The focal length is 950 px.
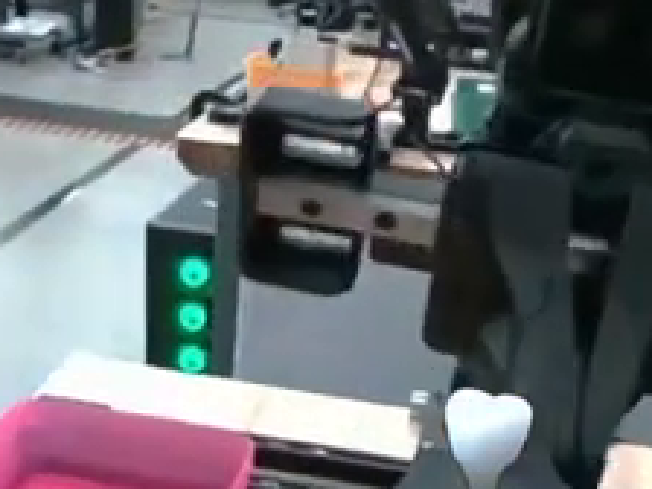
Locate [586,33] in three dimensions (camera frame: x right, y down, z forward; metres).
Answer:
(0.066, -0.053, 0.239)

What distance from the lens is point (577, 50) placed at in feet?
0.797

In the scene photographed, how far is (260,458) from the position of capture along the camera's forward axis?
752 millimetres

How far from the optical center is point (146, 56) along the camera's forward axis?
234.31 inches

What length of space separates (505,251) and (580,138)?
46mm

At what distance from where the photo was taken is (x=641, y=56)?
0.240 metres

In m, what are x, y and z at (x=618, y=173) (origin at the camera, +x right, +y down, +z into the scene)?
(0.075, -0.018, 0.241)

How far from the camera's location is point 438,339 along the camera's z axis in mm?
246

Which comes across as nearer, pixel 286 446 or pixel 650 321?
pixel 650 321

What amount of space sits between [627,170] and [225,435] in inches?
20.35

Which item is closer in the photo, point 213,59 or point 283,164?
point 283,164

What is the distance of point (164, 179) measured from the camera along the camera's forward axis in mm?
4093

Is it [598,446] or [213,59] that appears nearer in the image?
[598,446]

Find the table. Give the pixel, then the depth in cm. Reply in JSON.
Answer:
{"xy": [406, 213], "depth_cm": 25.5}

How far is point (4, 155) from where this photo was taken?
4.220m

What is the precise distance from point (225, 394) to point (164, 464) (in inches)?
5.57

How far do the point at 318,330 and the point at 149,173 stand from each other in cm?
261.7

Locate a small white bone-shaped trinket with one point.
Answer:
(484,426)

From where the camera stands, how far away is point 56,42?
584.0 cm
